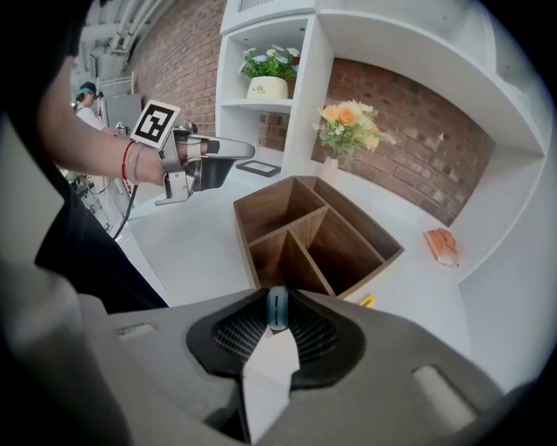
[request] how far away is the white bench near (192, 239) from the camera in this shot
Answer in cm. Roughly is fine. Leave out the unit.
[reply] 23
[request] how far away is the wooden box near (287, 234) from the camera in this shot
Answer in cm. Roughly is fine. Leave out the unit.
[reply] 16
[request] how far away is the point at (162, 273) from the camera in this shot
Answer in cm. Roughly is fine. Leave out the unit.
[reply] 17
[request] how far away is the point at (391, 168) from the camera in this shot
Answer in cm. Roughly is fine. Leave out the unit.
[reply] 43
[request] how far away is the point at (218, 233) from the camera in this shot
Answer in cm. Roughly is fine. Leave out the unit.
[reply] 26
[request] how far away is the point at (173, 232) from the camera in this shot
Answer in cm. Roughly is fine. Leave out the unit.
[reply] 24
